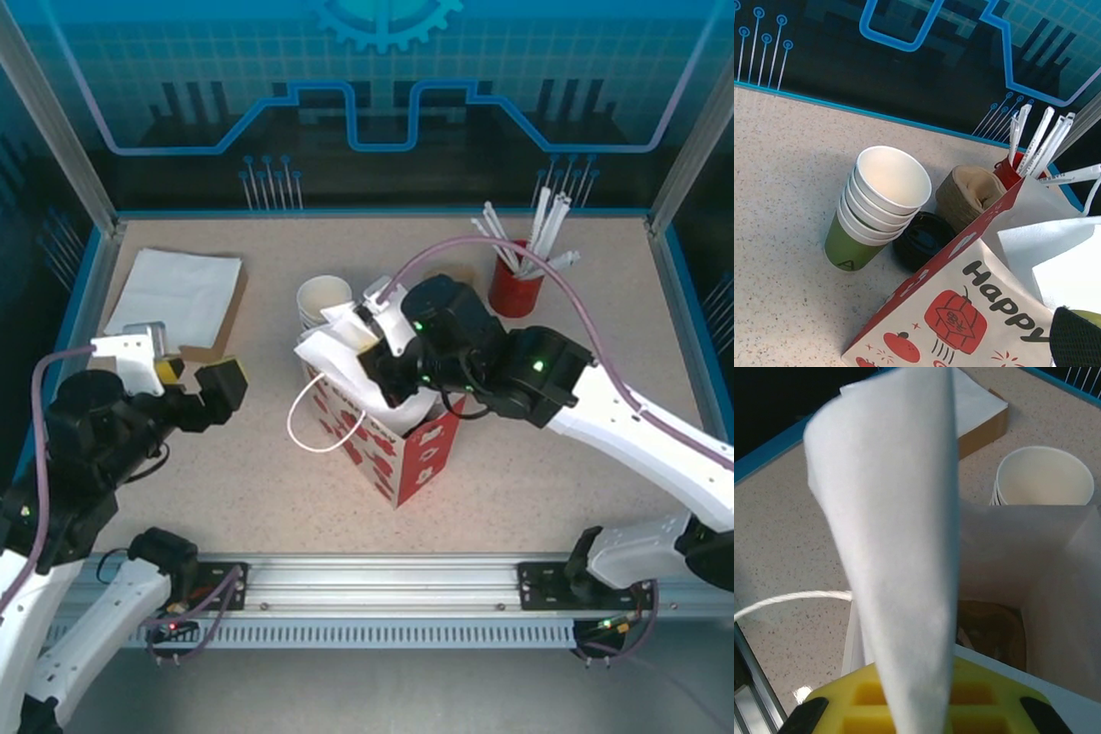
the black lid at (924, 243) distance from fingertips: 40.9 cm
